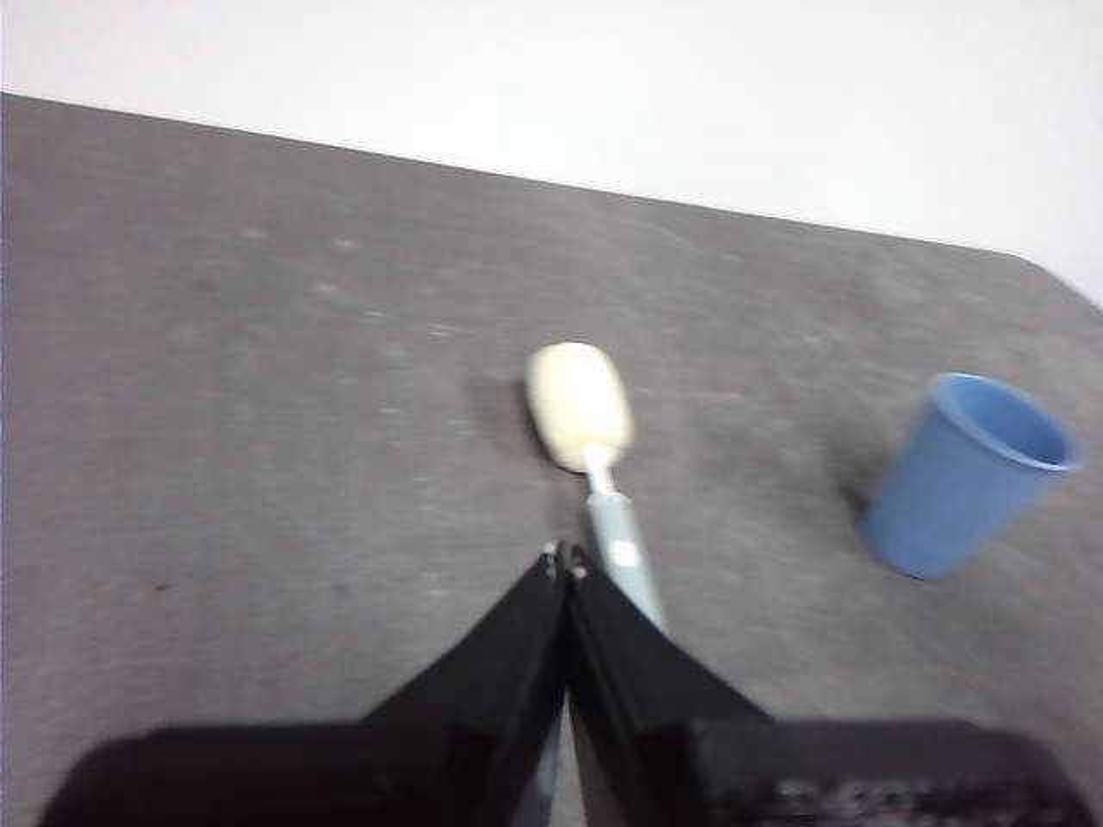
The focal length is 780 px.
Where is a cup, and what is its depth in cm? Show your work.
Pixel: (986, 448)
Endpoints: (865, 537), (1033, 400)
Span in pixels = sqrt((1033 - 865)**2 + (537 - 400)**2) = 217 px
Physical span ~ 12.5 cm
Distance = focal length * physical span / span in pixels = 780 * 12.5 / 217 = 44.9 cm
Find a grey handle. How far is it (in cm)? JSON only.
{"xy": [610, 509], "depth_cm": 41.8}
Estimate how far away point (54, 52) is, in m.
0.63
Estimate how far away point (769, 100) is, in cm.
81.5
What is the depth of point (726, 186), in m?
0.88
